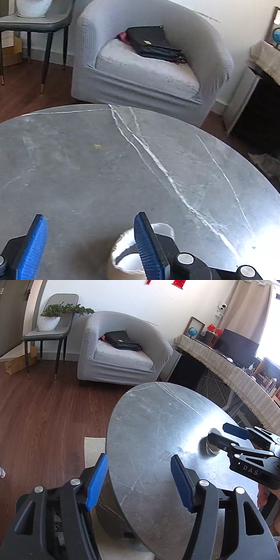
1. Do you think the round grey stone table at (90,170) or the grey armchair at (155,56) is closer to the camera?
round grey stone table
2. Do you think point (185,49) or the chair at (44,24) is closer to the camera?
chair at (44,24)
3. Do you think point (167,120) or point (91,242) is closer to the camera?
point (91,242)
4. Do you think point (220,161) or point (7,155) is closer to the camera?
point (7,155)
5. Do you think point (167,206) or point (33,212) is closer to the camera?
point (33,212)
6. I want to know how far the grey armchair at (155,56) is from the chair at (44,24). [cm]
59.8
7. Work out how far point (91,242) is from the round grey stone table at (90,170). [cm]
7.5
